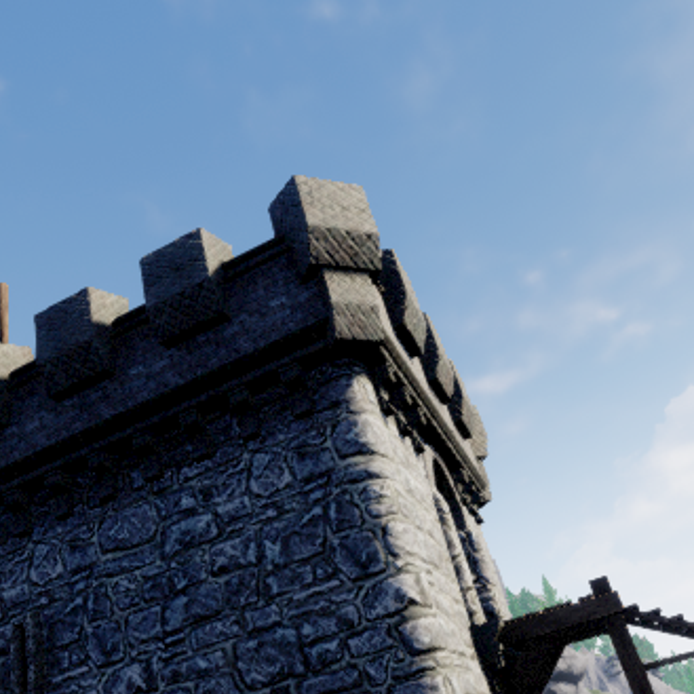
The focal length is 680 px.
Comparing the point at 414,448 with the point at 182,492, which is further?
the point at 414,448

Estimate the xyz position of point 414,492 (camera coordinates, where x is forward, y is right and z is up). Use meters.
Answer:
(11.47, 1.15, -2.57)

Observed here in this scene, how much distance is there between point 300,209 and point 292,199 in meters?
0.47

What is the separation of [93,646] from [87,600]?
32.7 inches

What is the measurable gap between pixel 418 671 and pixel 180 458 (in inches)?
220

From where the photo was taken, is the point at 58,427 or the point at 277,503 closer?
the point at 277,503

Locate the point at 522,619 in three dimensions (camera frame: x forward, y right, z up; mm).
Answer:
(11270, 3076, -4810)

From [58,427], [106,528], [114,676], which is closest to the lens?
[114,676]

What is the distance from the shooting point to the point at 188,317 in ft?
39.5

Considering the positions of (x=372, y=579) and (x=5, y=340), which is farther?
(x=5, y=340)

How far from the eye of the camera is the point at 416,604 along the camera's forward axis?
29.9 feet

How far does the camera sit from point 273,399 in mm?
11566

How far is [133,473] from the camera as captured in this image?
1197 centimetres

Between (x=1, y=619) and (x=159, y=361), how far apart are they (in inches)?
218

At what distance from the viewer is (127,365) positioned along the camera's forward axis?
41.2 ft

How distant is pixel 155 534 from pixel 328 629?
3683mm

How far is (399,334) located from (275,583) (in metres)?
5.78

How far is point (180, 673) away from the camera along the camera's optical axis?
980 cm

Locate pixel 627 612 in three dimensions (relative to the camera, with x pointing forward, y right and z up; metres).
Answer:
(11.94, 5.21, -4.96)

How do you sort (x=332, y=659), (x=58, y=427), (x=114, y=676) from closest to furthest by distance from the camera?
(x=332, y=659) → (x=114, y=676) → (x=58, y=427)

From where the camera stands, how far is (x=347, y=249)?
11841 mm

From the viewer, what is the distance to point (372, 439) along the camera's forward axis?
10633mm

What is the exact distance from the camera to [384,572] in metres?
9.40
